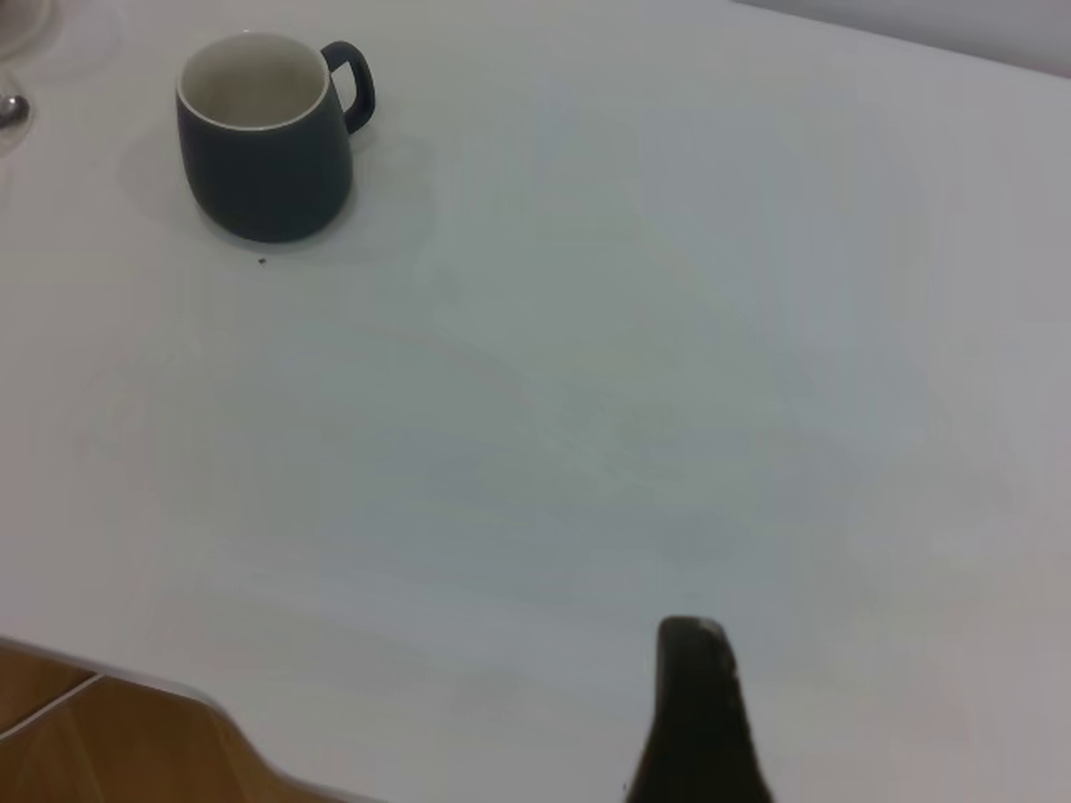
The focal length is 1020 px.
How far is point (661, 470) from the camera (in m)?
0.53
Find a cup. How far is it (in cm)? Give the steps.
Location: (265, 129)
Edge pixels: (259, 239), (282, 37)
Size in the image = √((282 − 259)² + (239 − 37)²) = 203 px
Physical size ≈ 11.2 cm
Depth = focal length × physical size ÷ size in the image = 1020 × 11.2 ÷ 203 = 56.3 cm
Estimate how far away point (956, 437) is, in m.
0.55
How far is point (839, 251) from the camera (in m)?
0.62
